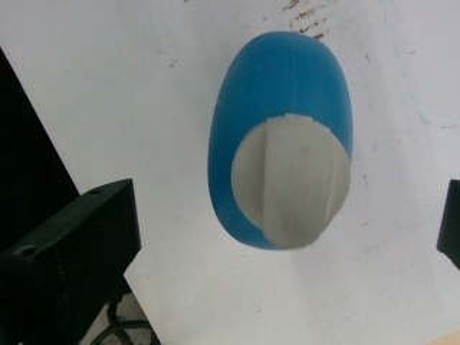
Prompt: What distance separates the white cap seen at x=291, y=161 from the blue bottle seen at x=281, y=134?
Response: 0.008 metres

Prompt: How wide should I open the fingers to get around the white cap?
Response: 0.031 metres

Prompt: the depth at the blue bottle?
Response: 0.078 metres

